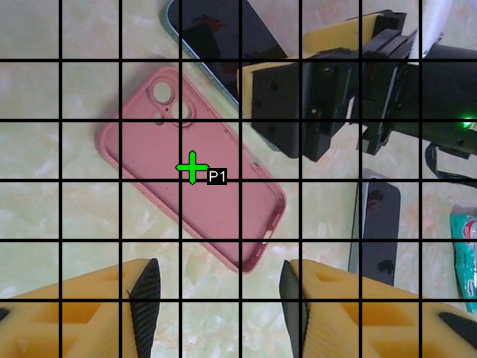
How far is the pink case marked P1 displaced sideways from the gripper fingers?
left by 2.1 cm
